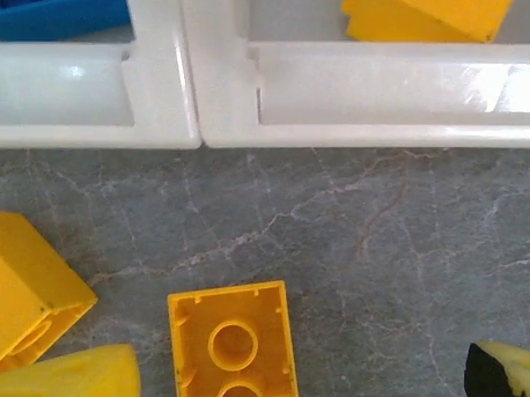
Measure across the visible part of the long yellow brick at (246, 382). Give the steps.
True size: about 3.3 cm
Opposite edges: (175, 390), (296, 377)
Size in pixels = sqrt((296 - 175)^2 + (390 - 377)^2) = 122 px
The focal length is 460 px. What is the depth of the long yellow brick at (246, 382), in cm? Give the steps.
Depth = focal length * true size / size in pixels = 460 * 3.3 / 122 = 12.4 cm
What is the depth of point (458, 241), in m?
0.148
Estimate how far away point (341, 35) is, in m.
0.153
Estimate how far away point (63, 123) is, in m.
0.115
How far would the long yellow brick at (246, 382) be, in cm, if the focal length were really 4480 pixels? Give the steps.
Depth = focal length * true size / size in pixels = 4480 * 3.3 / 122 = 121.2 cm
